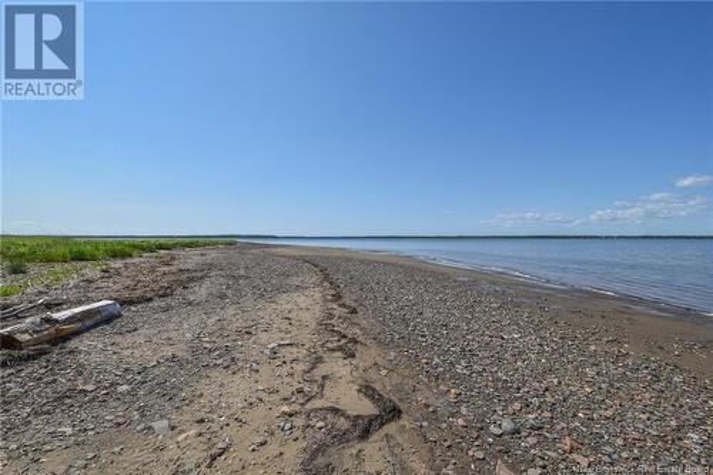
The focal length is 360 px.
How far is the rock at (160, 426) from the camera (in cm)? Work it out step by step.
Opposite edges: (150, 426), (170, 426)
True span: about 27.0 cm
Span in the image = 170 - 150 = 20 px
Distance from the camera = focal length * true span / span in the image = 360 * 27.0 / 20 = 486.0 cm
